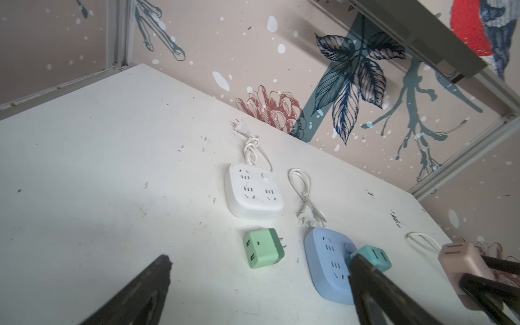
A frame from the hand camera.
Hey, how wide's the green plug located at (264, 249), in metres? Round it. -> About 0.05 m
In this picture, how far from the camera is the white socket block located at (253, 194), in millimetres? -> About 301 mm
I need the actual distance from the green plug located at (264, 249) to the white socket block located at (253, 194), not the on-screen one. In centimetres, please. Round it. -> About 8 cm
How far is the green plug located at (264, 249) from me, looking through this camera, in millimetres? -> About 242 mm
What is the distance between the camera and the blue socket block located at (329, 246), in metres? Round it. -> About 0.30 m
